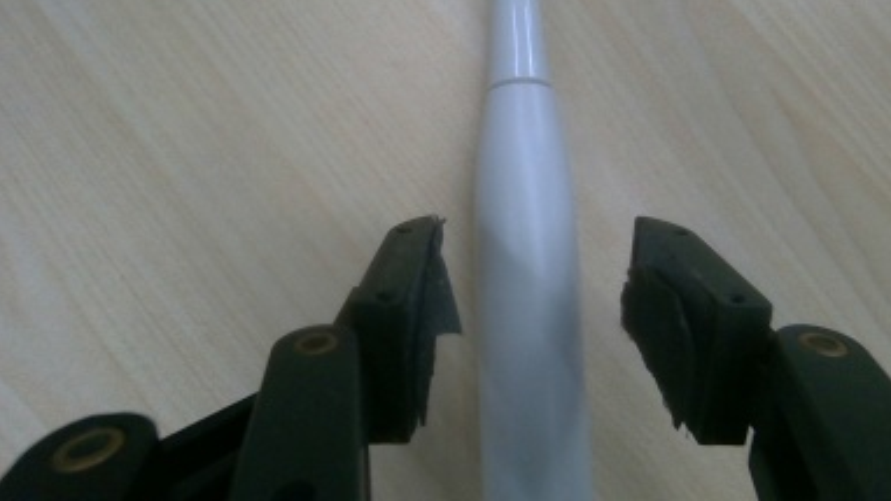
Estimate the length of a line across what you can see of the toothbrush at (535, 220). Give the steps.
Real size ≈ 2.2 cm
Edges: (478, 224), (571, 219)
Apparent size = √((571 − 478)² + (224 − 219)²) = 93 px
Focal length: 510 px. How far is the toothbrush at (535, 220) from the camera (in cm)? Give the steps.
Distance = focal length × real size ÷ apparent size = 510 × 2.2 ÷ 93 = 12.1 cm
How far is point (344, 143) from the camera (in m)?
0.137
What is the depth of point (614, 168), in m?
0.142
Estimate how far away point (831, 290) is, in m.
0.144
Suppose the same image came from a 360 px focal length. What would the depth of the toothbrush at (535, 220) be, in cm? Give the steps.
Distance = focal length × real size ÷ apparent size = 360 × 2.2 ÷ 93 = 8.5 cm
